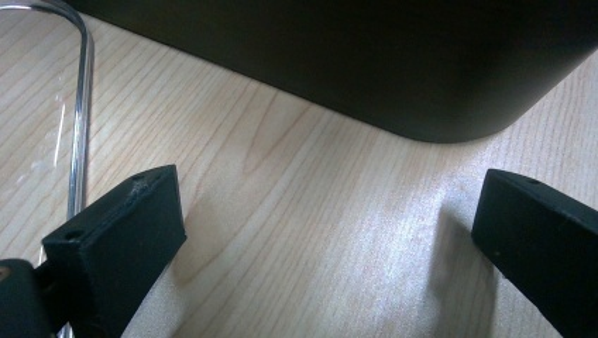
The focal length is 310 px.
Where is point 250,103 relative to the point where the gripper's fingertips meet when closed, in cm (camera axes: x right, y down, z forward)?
(-2.8, -3.2, 0.3)

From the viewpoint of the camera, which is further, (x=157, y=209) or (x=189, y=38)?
(x=189, y=38)

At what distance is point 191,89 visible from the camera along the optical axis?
0.391 ft

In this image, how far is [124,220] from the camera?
0.06 metres

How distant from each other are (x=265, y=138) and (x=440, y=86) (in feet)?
0.19

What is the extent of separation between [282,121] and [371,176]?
0.04m

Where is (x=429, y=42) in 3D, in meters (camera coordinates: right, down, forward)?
(0.032, -0.031, 0.074)

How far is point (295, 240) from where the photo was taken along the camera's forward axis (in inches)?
3.73

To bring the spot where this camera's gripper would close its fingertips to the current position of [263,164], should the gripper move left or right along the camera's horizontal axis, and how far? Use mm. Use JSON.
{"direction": "left", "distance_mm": 22}

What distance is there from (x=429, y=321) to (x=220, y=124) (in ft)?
0.30

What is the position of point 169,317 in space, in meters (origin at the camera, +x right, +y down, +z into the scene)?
(-0.036, 0.042, 0.085)

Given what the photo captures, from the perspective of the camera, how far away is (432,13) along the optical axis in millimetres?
68

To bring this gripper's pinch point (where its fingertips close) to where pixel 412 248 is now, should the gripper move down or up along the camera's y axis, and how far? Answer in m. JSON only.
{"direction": "down", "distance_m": 0.017}

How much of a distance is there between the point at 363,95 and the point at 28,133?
0.393ft

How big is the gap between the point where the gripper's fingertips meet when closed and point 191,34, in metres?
0.08

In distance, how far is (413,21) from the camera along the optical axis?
2.81 inches

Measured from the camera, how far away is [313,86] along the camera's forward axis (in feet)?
0.35

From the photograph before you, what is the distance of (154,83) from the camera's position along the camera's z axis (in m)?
0.12

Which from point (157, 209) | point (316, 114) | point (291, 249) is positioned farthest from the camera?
point (316, 114)

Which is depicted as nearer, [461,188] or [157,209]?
[157,209]

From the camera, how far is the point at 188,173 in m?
0.10

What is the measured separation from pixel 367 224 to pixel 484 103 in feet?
0.16

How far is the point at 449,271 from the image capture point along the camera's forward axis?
3.59 inches

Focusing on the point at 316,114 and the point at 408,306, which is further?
the point at 316,114

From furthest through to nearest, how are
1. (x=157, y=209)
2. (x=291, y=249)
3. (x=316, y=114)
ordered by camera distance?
1. (x=316, y=114)
2. (x=291, y=249)
3. (x=157, y=209)

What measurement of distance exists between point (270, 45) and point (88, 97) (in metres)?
0.07

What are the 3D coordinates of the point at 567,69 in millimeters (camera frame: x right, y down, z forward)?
(72, -27, 82)
